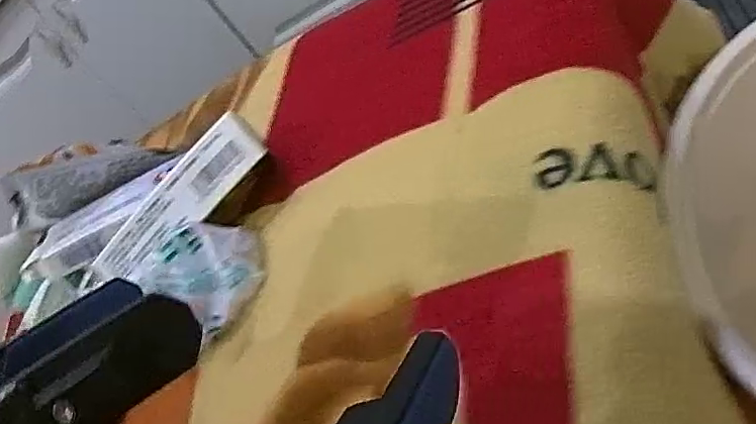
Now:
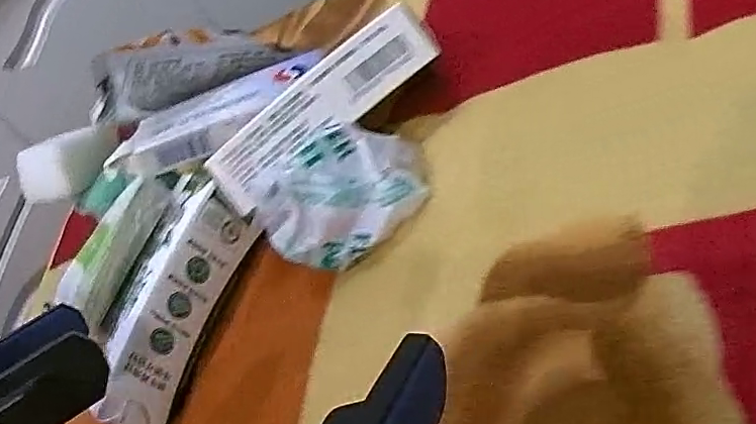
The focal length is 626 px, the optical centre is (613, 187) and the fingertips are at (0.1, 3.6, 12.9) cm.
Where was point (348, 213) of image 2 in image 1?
[202, 298]
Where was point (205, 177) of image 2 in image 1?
[98, 275]
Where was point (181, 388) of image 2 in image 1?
out of view
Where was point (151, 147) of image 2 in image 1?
[56, 252]
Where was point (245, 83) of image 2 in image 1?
[131, 187]
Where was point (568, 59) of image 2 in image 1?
[374, 142]
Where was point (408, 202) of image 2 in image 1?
[246, 285]
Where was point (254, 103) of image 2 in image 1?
[135, 206]
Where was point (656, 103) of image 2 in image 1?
[433, 178]
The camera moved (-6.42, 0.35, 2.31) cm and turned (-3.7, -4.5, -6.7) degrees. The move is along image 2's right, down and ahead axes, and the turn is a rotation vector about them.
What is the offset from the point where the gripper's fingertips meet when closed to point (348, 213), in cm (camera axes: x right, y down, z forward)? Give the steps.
Same point in image 1: (202, 298)
Lens distortion: too large to triangulate
Depth ≈ 21.3 cm
Right of the camera ≈ -9.6 cm
Down from the camera ≈ 0.9 cm
Offset = (right, down, depth) − fingertips = (-9.6, 0.9, 21.3) − (0.1, 3.6, 12.9) = (-9.7, -2.7, 8.4) cm
Between the fingers? no
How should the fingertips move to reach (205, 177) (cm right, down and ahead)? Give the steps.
Same point in image 1: (98, 275)
Lens distortion: too large to triangulate
Depth ≈ 23.5 cm
Right of the camera ≈ -18.1 cm
Down from the camera ≈ -0.5 cm
Offset = (right, down, depth) − fingertips = (-18.1, -0.5, 23.5) − (0.1, 3.6, 12.9) = (-18.2, -4.1, 10.6) cm
Between the fingers? no
